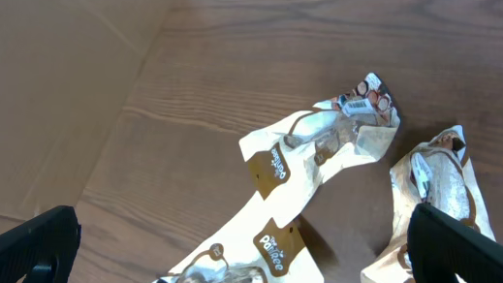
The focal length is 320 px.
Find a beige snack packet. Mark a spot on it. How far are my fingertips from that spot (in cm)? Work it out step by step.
Where the fingertips would meet: at (224, 225), depth ~ 9.5 cm
Beige snack packet: at (331, 138), depth ~ 41.5 cm
Forward = object depth - fingertip depth = 41.5 - 9.5 = 32.0 cm
Right of the fingertips ~ 13.9 cm
Down from the fingertips ~ -0.2 cm
Distance = sqrt(forward**2 + right**2 + down**2) = sqrt(32.0**2 + 13.9**2 + (-0.2)**2) = 34.9 cm
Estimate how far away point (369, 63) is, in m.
0.479
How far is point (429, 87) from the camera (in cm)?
42.6
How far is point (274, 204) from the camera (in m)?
0.418
